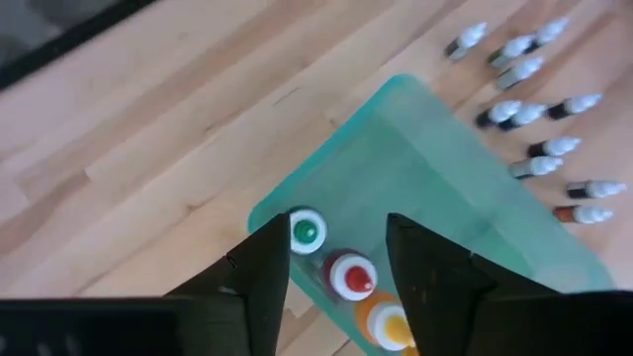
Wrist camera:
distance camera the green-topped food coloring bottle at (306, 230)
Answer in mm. It's about 197 mm away.
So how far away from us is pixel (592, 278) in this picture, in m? That's 0.330 m.
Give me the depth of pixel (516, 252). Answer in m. 0.323 m.
